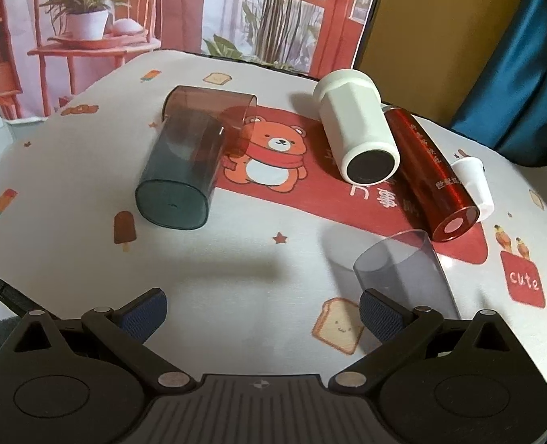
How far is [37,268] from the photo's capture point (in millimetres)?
199

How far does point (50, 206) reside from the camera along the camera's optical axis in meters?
0.240

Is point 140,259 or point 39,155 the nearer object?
point 140,259

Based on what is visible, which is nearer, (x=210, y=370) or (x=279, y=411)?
(x=279, y=411)

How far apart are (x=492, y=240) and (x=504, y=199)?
0.131m

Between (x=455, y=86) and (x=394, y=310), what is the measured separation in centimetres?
59.2

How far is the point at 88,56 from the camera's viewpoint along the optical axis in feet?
2.070

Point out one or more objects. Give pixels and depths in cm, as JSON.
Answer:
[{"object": "white cloth", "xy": [66, 173], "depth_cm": 27.1}, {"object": "brown translucent cup", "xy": [211, 108], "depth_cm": 27.8}, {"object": "cream cup", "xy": [359, 133], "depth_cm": 29.3}, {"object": "dark teal cup", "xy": [181, 177], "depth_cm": 21.7}, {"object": "small white cup", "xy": [472, 185], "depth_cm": 31.1}, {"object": "red metallic cup", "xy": [432, 173], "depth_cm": 30.1}]

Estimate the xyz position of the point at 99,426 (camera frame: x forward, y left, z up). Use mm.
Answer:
(39, 32, -38)

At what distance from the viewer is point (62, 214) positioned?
0.782ft

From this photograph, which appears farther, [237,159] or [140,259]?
[237,159]

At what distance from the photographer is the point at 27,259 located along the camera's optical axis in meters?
0.201

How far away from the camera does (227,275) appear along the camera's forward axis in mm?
237

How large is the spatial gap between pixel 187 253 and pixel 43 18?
34.25 inches

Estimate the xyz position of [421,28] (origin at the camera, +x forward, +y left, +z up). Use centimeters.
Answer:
(47.9, -31.8, 40.7)

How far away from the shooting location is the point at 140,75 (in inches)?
17.11

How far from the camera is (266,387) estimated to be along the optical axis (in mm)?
58

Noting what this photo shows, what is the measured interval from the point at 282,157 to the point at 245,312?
0.193 metres
